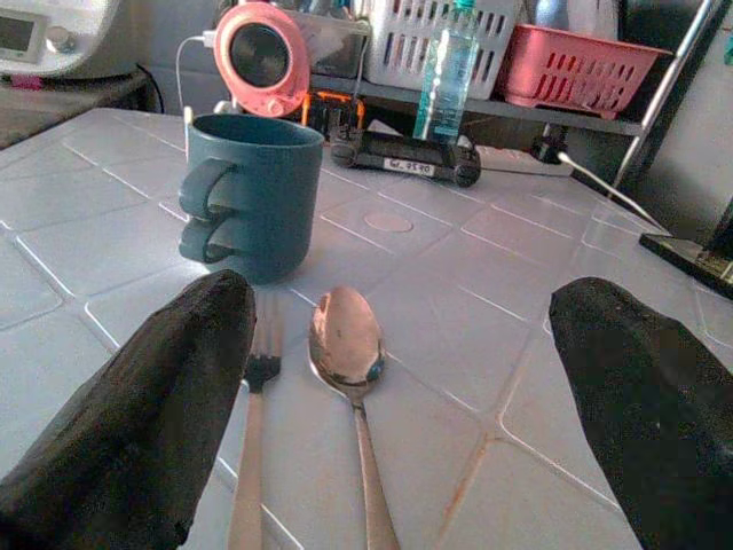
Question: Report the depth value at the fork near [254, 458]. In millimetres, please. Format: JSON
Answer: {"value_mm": 174}

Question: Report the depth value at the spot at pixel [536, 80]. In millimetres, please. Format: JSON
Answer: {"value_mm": 736}

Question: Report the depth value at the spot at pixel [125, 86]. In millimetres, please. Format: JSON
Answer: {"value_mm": 796}

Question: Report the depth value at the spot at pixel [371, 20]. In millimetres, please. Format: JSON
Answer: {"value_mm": 682}

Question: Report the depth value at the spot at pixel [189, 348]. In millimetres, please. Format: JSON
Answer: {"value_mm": 70}

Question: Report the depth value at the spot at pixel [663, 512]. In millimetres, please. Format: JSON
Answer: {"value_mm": 67}

